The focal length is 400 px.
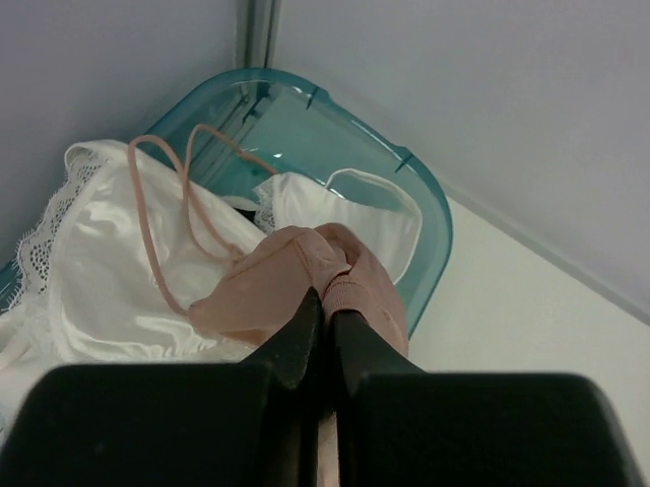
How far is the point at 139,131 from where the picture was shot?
32.7cm

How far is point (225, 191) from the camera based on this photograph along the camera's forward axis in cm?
38.4

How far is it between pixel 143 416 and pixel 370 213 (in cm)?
33.3

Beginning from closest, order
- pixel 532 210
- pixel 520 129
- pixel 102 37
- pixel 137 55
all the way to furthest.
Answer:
pixel 102 37 → pixel 137 55 → pixel 520 129 → pixel 532 210

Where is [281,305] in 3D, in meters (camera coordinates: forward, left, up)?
(0.151, 0.018, -0.023)

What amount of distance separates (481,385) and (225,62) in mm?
434

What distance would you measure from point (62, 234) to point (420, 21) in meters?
0.296

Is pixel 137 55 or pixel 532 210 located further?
pixel 532 210

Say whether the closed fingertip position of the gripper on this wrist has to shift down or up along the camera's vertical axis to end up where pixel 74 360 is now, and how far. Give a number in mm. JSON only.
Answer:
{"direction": "down", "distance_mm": 42}

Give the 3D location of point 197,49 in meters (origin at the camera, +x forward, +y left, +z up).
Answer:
(0.340, 0.114, 0.169)

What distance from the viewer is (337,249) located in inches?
5.84

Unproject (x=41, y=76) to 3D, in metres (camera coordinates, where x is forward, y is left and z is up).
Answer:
(0.211, 0.155, 0.090)

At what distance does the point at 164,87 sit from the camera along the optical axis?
12.85 inches

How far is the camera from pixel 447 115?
0.378m

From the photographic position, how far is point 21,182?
0.790ft

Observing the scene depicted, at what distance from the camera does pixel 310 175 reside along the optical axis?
15.25 inches

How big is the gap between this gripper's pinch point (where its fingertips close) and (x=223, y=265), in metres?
0.122

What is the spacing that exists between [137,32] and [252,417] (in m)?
0.299

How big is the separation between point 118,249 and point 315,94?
218mm

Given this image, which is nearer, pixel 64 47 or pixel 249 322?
pixel 249 322

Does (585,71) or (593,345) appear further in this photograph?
(593,345)

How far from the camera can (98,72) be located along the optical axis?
247mm

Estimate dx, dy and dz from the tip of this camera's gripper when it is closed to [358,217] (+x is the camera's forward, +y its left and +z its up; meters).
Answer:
(0.208, -0.026, 0.043)

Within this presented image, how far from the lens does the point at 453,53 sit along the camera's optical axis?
322 mm

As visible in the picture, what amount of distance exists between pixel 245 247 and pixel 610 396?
0.428 m

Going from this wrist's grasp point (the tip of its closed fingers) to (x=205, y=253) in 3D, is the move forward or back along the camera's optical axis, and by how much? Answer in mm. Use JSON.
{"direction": "forward", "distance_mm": 91}

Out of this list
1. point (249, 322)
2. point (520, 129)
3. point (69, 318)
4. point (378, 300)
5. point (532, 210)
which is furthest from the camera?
point (532, 210)
